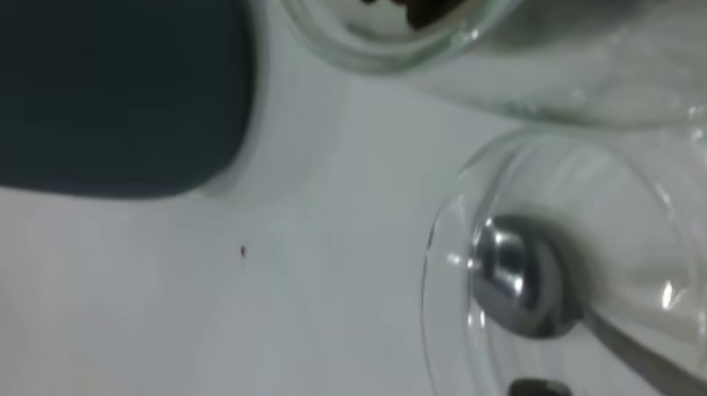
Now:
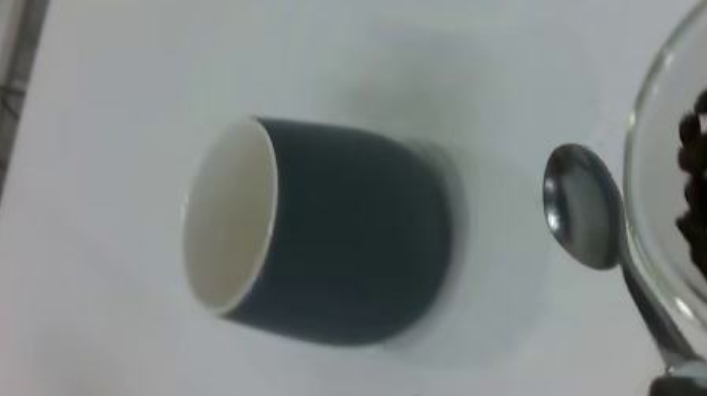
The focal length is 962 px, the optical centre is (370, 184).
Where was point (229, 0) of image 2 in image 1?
out of view
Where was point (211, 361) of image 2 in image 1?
[78, 250]
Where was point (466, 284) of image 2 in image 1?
[272, 103]
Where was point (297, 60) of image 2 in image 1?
out of view
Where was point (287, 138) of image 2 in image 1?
out of view
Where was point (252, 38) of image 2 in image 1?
out of view
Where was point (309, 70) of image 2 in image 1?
out of view
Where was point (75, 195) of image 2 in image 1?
out of view
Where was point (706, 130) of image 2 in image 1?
out of view
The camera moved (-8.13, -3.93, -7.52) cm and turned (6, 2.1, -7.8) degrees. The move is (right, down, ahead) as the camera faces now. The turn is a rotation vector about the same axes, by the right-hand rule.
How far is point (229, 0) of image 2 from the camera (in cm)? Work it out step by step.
In image 1: out of view, so can't triangulate
Estimated depth: about 61.9 cm
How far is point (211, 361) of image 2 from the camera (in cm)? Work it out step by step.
In image 1: (78, 250)
Lens distortion: small
With the camera's turn undone = (78, 250) rotated by (-6, -2.1, 7.8) degrees = (22, 310)
Disparity in x = 22 - 211 = -189 px
Pixels from centre = 22 - 370 = -348 px
Depth = (focal length * move right - pixels from centre * move ahead) / disparity = (962 * (-8.13) - (-348) * (-7.52)) / (-189) = (-7821.06 - 2616.96) / (-189) = -10438.02 / (-189) = 55.2 cm
